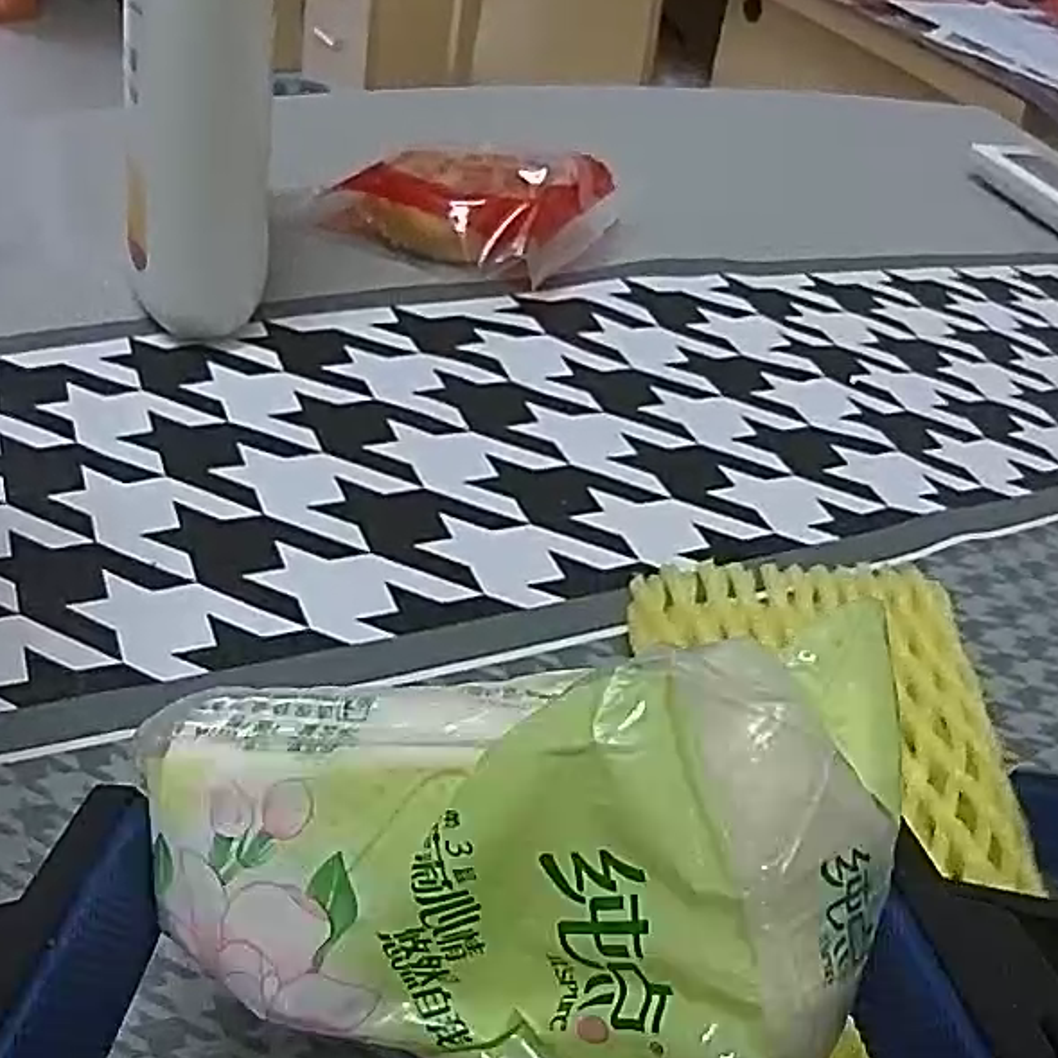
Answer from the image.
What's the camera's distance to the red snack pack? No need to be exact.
31 cm

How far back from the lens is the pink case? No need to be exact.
I can't find the pink case in this picture.

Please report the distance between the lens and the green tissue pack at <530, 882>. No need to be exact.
9 cm

